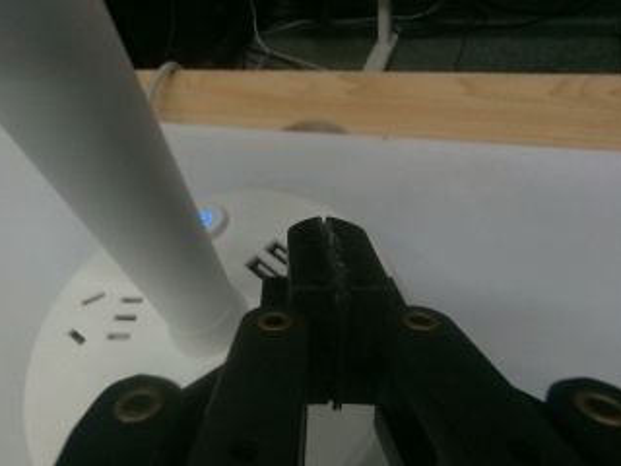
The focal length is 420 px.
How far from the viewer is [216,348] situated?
0.118m

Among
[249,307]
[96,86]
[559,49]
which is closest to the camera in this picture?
[96,86]

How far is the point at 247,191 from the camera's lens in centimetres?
16.3

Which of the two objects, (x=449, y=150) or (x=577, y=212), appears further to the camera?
(x=449, y=150)

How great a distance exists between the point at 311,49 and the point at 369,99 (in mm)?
1347

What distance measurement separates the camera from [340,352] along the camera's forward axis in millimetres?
77

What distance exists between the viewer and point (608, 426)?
0.055m

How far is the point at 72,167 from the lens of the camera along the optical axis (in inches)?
2.61

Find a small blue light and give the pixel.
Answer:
(206,220)

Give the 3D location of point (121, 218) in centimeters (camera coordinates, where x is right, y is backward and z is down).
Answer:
(-3.6, -7.7, -0.3)

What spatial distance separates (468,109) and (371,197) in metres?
0.115

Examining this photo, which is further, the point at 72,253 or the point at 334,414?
the point at 72,253

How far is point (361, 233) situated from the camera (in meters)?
0.099

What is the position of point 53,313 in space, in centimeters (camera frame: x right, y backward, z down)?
(-8.5, -13.4, 2.7)

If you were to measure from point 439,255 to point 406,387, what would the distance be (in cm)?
11.4

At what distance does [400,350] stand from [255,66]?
1565 mm

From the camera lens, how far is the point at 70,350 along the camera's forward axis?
0.124m

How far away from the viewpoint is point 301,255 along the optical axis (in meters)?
0.089
